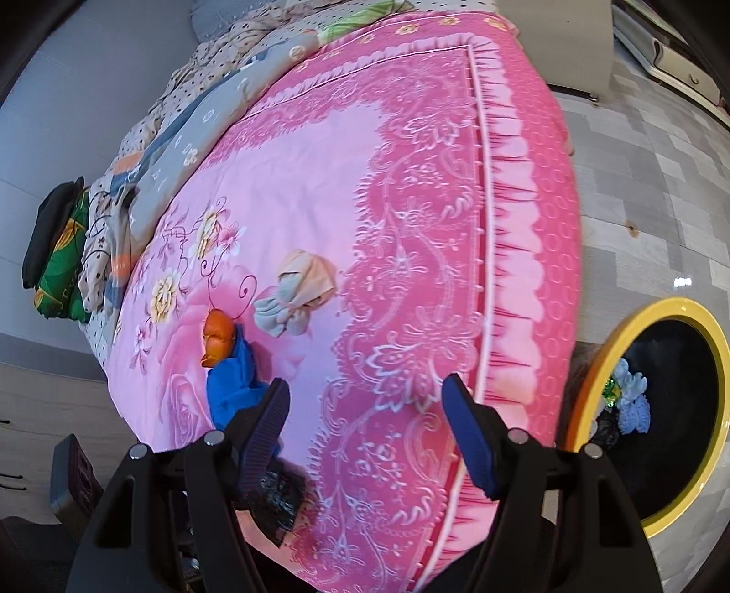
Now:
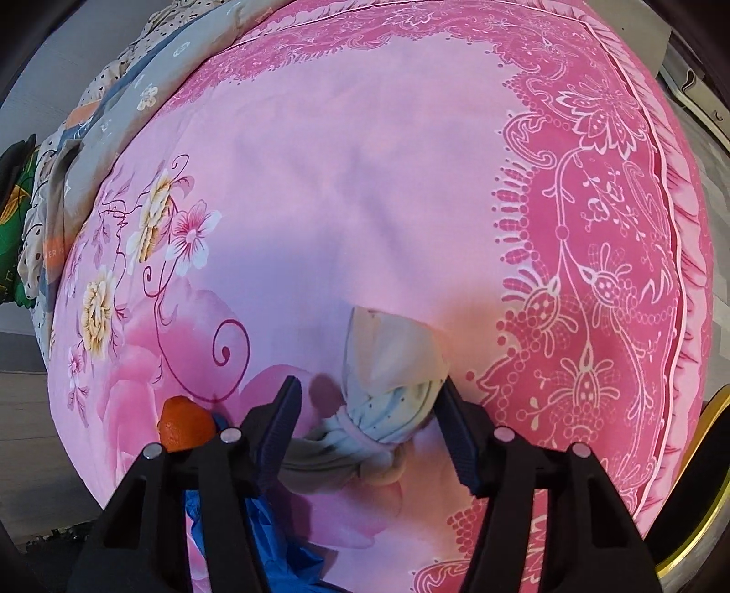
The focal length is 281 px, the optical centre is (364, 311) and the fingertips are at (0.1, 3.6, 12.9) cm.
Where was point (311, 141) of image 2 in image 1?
[287, 185]
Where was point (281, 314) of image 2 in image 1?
[271, 266]
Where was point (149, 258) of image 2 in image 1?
[205, 256]
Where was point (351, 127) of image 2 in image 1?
[304, 174]
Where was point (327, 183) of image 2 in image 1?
[293, 205]
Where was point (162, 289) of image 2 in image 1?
[213, 270]
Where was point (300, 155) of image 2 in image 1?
[282, 193]
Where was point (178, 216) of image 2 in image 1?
[222, 231]
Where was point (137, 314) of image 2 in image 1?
[196, 287]
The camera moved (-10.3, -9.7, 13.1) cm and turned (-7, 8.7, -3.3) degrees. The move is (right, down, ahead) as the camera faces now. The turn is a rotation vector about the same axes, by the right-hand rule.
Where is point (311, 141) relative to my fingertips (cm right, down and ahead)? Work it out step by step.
In image 1: (287, 185)
Lens distortion: too large to triangulate
Depth by eye: about 15.9 cm
Right of the camera: about -3.5 cm
Down from the camera: about -11.2 cm
Offset = (right, down, depth) - fingertips = (-3.5, -11.2, 15.9) - (0.1, 3.6, 12.9) = (-3.6, -14.8, 3.0) cm
Would closing now pinch that exact spot? no
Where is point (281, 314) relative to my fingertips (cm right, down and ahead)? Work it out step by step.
In image 1: (271, 266)
Lens distortion: small
Corrected for the turn = (271, 266) rotated by (7, -8.7, 3.3) degrees = (221, 218)
Disparity in y = 218 - 314 = -96 px
Pixels from centre = 218 - 311 = -93 px
Depth = (focal length * move down - pixels from centre * move ahead) / disparity = (281 * (-9.7) - (-93) * 13.1) / (-96) = (-2725.7 - (-1218.3)) / (-96) = -1507.4 / (-96) = 15.7 cm
Right of the camera: about -4.8 cm
Down from the camera: about 0.2 cm
Offset = (right, down, depth) - fingertips = (-4.8, 0.2, 15.7) - (0.1, 3.6, 12.9) = (-4.9, -3.4, 2.8) cm
Would closing now pinch that exact spot? no
